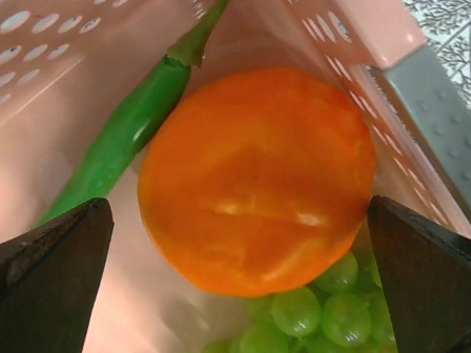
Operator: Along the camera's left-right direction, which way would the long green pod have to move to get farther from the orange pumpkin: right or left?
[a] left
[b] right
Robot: [a] left
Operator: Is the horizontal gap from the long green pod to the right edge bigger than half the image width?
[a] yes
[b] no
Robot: [a] yes
